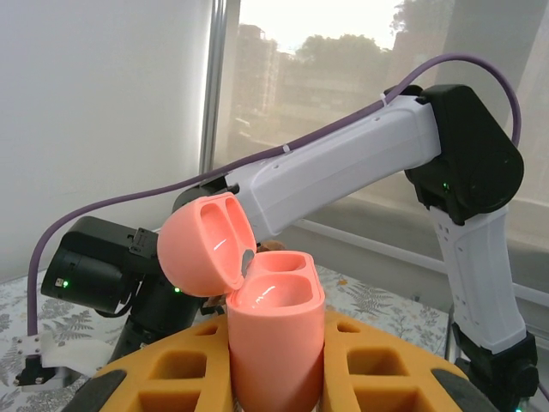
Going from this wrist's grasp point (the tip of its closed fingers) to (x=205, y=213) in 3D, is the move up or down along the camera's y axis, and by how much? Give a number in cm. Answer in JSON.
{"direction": "up", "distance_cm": 3.3}

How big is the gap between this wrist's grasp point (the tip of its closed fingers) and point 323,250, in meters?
0.875

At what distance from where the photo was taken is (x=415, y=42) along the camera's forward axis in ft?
2.425

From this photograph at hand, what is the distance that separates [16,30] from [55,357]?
56.6cm

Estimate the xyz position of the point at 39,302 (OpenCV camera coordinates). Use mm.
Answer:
(-390, 163, 565)

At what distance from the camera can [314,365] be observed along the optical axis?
0.069 m

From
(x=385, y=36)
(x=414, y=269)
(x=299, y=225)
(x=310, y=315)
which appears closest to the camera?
(x=310, y=315)

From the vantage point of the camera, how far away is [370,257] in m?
0.891

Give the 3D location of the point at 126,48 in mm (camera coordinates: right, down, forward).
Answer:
(-318, -347, 737)

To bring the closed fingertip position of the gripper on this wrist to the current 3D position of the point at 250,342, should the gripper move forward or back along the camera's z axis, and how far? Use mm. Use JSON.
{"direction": "back", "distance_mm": 28}

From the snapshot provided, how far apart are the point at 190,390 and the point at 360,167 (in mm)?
247

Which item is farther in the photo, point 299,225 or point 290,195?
point 299,225

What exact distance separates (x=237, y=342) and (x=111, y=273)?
0.239 metres

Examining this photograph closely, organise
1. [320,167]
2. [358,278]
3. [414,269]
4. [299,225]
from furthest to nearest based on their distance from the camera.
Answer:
1. [299,225]
2. [358,278]
3. [414,269]
4. [320,167]

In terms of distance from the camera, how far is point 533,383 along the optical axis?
39.6 cm

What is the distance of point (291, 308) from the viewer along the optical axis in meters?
0.065

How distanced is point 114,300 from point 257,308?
247 mm

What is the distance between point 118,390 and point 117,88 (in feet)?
2.663

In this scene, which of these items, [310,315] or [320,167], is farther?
[320,167]

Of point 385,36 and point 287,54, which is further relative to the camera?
point 287,54

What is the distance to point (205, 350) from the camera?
7.3cm

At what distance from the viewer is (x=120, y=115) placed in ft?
2.536

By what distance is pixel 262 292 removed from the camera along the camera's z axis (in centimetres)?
7.8

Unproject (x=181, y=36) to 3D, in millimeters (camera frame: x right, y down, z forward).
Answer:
(-227, -431, 852)

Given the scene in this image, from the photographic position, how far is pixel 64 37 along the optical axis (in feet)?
2.065

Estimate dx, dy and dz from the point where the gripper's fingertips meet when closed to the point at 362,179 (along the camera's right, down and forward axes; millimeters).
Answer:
(75, -57, 191)

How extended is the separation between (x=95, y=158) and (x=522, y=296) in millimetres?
978
